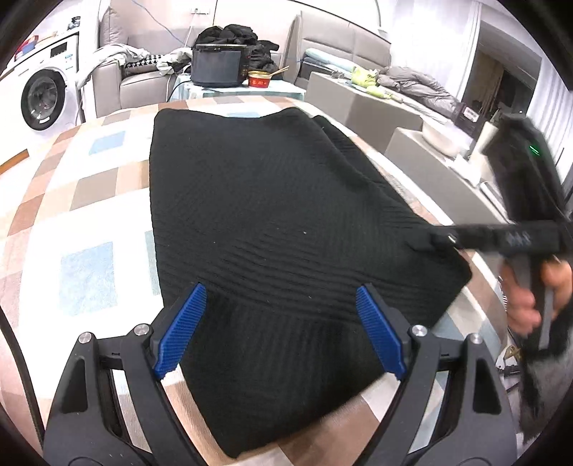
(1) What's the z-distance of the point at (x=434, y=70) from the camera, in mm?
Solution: Depth: 2522mm.
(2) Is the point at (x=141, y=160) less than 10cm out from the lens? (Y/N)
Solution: N.
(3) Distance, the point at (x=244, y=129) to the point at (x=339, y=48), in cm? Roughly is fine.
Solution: About 340cm, straight-line.
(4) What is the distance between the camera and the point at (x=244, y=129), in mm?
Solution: Approximately 278mm.
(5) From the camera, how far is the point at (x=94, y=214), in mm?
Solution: The camera is 170mm from the point at (x=94, y=214).
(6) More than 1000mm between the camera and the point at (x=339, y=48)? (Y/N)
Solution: Y.
